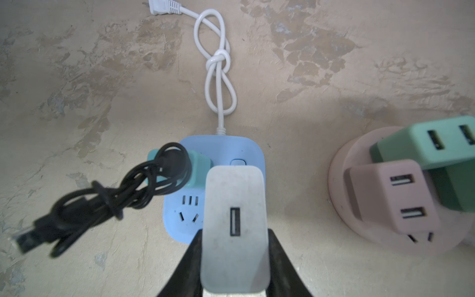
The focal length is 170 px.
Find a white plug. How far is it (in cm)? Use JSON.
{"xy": [235, 245], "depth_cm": 7.8}
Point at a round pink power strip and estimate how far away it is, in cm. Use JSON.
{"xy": [431, 244], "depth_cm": 13.2}
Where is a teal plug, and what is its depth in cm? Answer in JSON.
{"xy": [197, 177], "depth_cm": 13.1}
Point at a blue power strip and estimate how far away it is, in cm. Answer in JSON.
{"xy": [228, 150], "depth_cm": 16.5}
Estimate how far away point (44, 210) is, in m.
0.212
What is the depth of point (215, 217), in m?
0.082
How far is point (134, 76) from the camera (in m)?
0.236
